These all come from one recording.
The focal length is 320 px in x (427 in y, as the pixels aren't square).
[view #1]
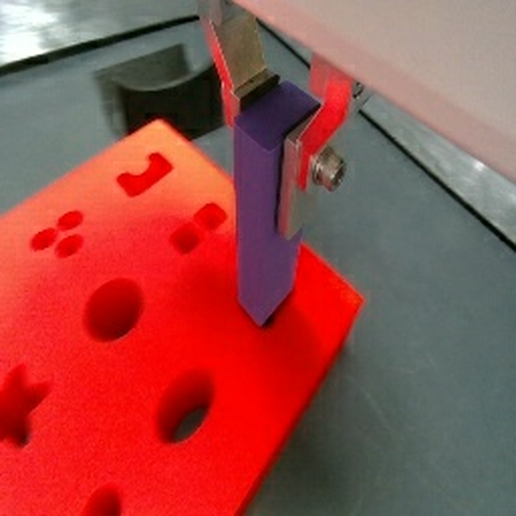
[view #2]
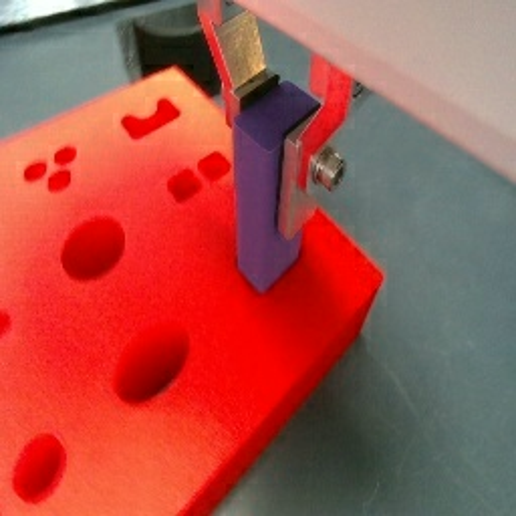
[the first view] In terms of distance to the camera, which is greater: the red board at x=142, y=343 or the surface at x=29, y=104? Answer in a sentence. Between the red board at x=142, y=343 and the surface at x=29, y=104, the one lying at greater depth is the surface at x=29, y=104.
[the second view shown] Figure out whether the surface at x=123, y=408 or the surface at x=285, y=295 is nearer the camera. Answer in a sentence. For the surface at x=285, y=295 versus the surface at x=123, y=408, closer to the camera is the surface at x=123, y=408.
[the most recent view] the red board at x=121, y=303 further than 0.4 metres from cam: nope
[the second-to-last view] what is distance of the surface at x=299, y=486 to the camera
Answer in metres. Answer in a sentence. The camera sees the surface at x=299, y=486 at a depth of 0.204 metres.
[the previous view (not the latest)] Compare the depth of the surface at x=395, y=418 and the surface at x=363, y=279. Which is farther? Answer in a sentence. Out of the surface at x=395, y=418 and the surface at x=363, y=279, the one further from the camera is the surface at x=363, y=279.
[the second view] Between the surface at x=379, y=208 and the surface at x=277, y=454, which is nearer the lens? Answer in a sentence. Of the two, the surface at x=277, y=454 and the surface at x=379, y=208, the one nearest the camera is the surface at x=277, y=454.
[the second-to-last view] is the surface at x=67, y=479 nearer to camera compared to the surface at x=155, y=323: yep
